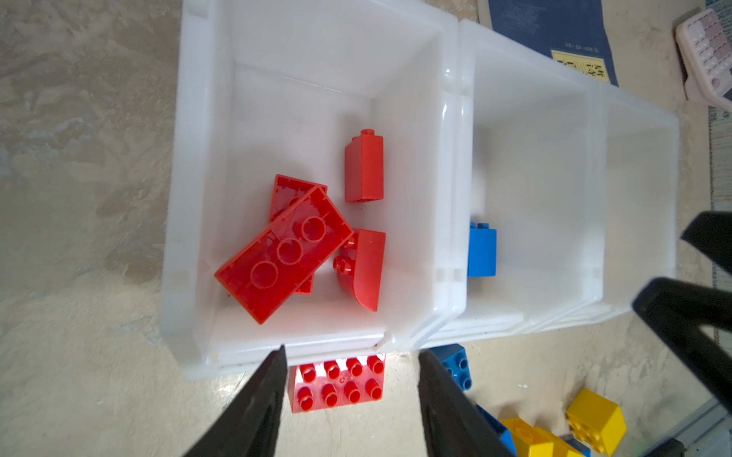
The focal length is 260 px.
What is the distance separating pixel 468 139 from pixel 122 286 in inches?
8.06

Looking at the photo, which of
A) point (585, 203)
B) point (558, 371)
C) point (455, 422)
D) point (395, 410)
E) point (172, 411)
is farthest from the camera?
point (558, 371)

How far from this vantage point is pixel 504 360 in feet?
0.825

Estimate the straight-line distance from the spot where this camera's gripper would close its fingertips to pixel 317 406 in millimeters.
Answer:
95

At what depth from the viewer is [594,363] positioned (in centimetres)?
30.5

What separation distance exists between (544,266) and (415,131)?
0.143m

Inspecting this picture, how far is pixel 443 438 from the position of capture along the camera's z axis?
0.074 meters

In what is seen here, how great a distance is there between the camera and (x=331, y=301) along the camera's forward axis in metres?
0.181

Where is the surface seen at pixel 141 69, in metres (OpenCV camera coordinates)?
(-0.123, -0.083, 0.149)

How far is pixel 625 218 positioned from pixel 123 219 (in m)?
0.402

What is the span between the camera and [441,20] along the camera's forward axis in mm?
129

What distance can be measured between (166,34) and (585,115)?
27.5 centimetres

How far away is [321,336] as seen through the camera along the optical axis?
13.9 centimetres

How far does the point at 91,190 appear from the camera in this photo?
0.140 m

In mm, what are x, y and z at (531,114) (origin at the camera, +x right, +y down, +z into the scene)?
(142, -80, 204)

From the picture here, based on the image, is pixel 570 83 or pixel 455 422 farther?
pixel 570 83

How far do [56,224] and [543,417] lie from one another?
428 mm

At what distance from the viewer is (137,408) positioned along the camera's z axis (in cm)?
14.6

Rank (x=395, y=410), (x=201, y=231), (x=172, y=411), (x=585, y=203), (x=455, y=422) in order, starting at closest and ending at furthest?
(x=455, y=422) < (x=201, y=231) < (x=172, y=411) < (x=585, y=203) < (x=395, y=410)

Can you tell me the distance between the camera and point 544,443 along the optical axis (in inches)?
8.80

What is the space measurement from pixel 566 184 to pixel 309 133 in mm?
188

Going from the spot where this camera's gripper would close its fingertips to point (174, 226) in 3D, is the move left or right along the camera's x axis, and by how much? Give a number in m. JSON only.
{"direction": "left", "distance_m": 0.060}

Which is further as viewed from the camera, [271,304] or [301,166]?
[301,166]

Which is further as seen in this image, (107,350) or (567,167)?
(567,167)

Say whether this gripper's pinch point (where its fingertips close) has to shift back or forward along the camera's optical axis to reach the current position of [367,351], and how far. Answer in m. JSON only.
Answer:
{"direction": "forward", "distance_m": 0.063}

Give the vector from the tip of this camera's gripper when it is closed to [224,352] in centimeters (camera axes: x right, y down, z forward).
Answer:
(-6.1, 0.8, 2.9)

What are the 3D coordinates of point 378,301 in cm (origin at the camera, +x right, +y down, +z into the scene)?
(1.6, 4.8, 16.4)
